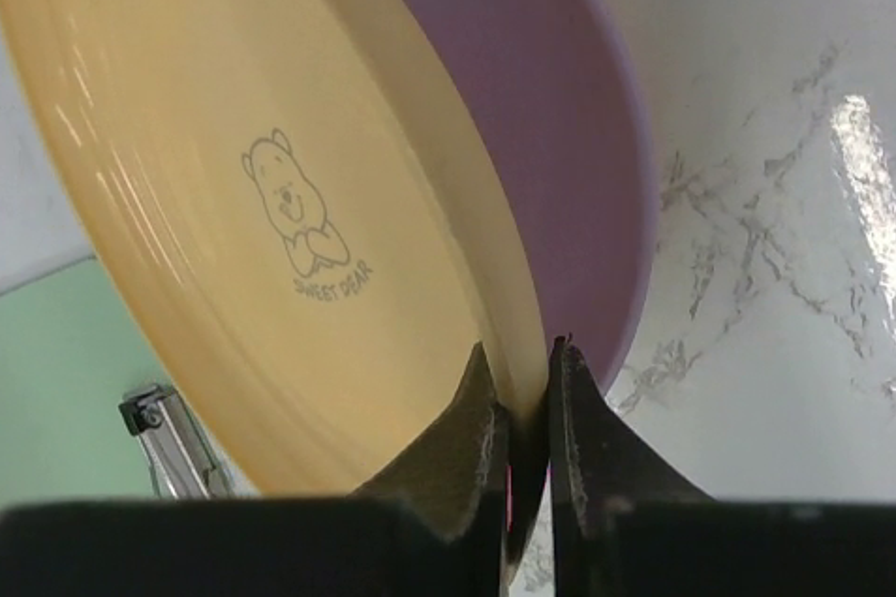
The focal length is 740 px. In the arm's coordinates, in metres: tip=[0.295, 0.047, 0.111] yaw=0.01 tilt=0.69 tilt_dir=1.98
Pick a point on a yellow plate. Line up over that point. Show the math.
Yellow plate: at (228, 143)
Spot straight below the gripper: (594, 291)
Error right in the image ≈ -0.080 m
Error up in the image ≈ 0.041 m
Image right, in the arm's axes = (cos(yaw), sin(yaw)) = (cos(0.01), sin(0.01)) = (1.000, 0.010)
Image up, in the arm's axes = (-sin(yaw), cos(yaw)) = (-0.010, 1.000)
Move = error right × image right + error up × image up = -0.080 × (1.000, 0.010) + 0.041 × (-0.010, 1.000) = (-0.080, 0.040) m
New position = tip + move = (0.295, 0.047) + (-0.080, 0.040) = (0.215, 0.087) m
Length of the move = √((-0.080)² + 0.040²) = 0.089 m
Lined up already (within 0.02 m)? 0.089 ≥ 0.02, so no
